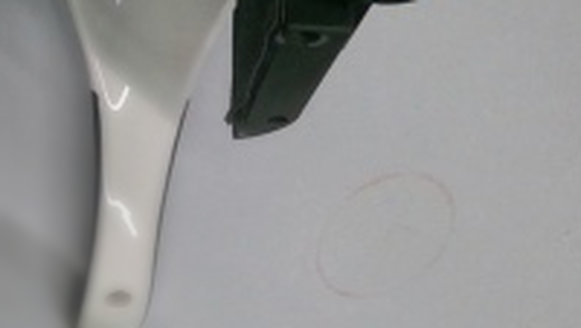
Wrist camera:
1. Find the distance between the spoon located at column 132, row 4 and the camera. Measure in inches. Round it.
4in
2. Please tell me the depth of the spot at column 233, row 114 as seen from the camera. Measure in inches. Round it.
4in
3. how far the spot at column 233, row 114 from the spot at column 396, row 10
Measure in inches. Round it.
2in
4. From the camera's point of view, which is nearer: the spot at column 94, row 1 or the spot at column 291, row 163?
the spot at column 94, row 1
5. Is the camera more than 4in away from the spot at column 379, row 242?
yes
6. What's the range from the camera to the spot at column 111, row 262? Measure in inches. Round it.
5in
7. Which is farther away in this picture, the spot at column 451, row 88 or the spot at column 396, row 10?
the spot at column 451, row 88
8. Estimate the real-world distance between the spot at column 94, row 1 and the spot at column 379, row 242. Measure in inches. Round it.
4in
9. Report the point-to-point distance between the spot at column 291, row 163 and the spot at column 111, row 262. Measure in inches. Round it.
2in
